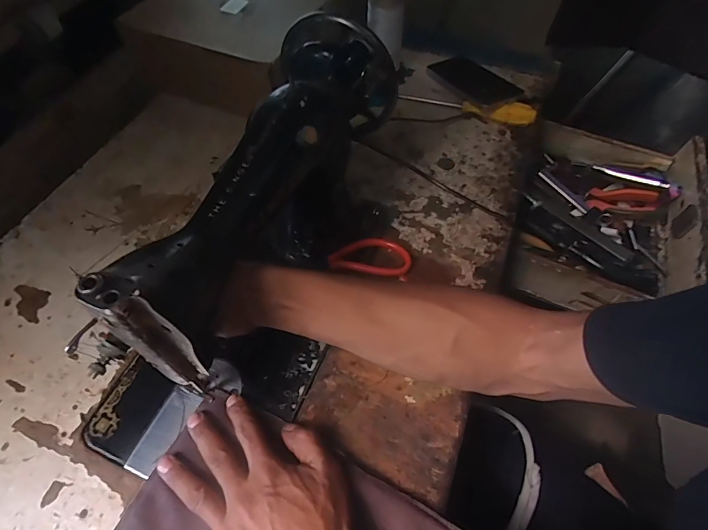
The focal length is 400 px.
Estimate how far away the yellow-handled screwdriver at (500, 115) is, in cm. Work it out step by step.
Opposite edges: (402, 99), (533, 106)
True size parallel to the image plane: about 20.7 cm
Apparent size = sqrt((533 - 402)^2 + (106 - 99)^2) = 131 px
Depth = focal length * true size / apparent size = 400 * 20.7 / 131 = 63.2 cm
